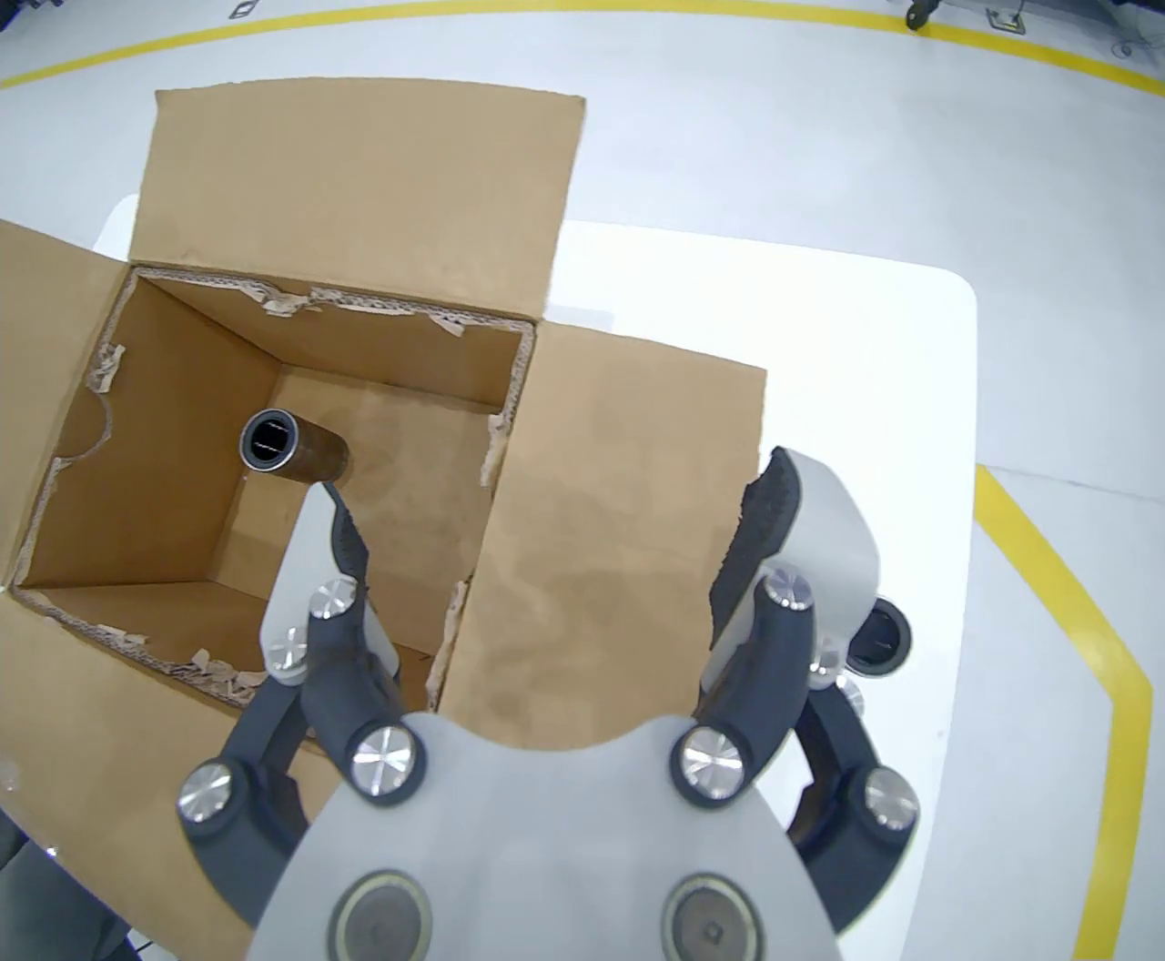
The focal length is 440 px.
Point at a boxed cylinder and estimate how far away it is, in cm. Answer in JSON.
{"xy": [290, 451], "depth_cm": 32.3}
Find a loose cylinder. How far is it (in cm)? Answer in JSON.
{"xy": [882, 643], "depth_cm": 26.5}
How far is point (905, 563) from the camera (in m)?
0.326
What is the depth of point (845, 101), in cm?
118.6
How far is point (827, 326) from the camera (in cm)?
37.3
